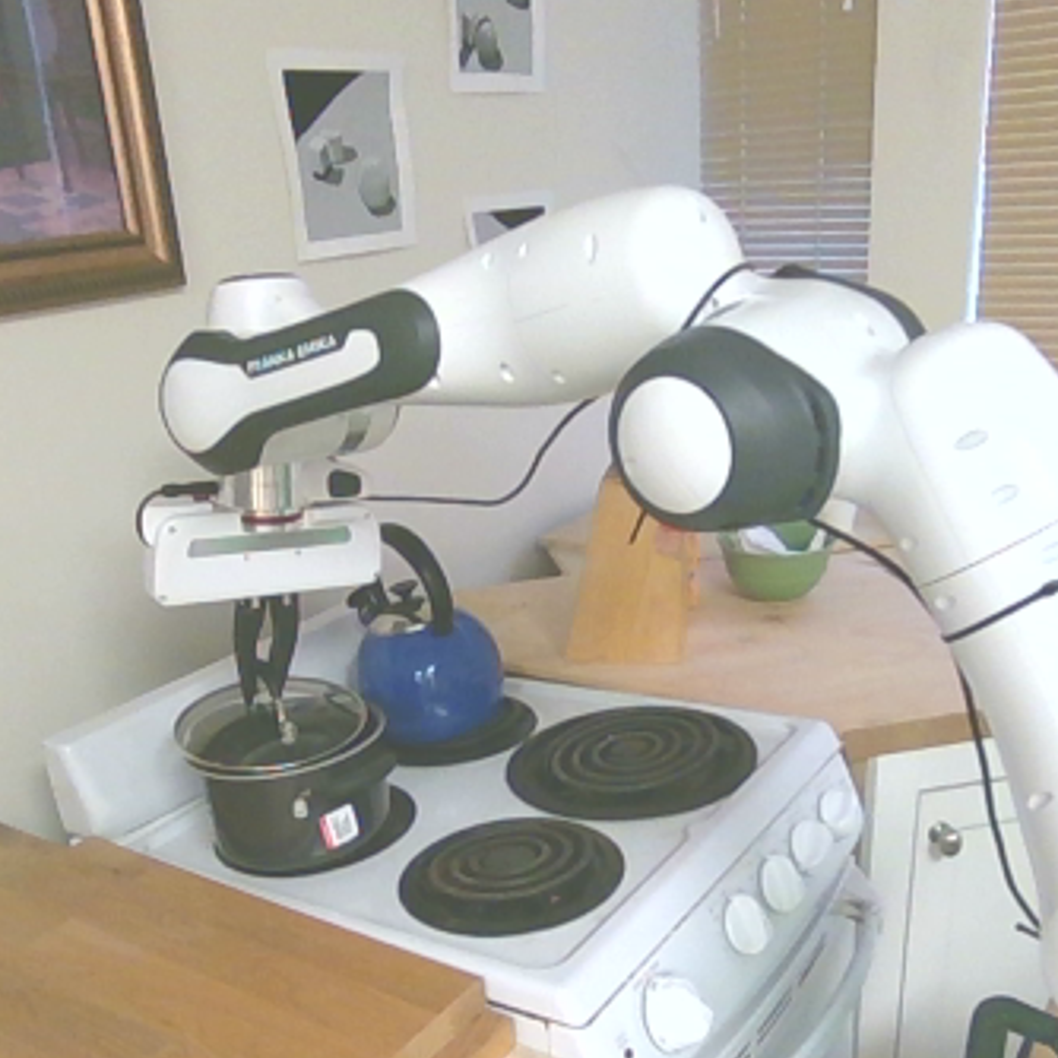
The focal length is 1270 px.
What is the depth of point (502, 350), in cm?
74.9
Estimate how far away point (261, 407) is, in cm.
83.2
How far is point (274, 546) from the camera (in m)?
1.050
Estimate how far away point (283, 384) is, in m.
0.816
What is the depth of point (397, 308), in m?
0.755
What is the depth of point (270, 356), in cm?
81.5
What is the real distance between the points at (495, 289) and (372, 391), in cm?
9.9
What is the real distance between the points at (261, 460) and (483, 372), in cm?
20.4
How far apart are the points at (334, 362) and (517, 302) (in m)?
0.128
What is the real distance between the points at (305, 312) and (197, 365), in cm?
12.5
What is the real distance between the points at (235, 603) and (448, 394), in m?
0.351
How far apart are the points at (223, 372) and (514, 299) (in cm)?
22.2
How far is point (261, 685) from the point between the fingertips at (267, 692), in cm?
1.8
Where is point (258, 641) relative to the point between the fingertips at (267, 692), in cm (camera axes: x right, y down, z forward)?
-0.2, -4.2, -3.3
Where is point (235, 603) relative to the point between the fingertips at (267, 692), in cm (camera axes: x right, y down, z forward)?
-1.7, -7.3, -5.4
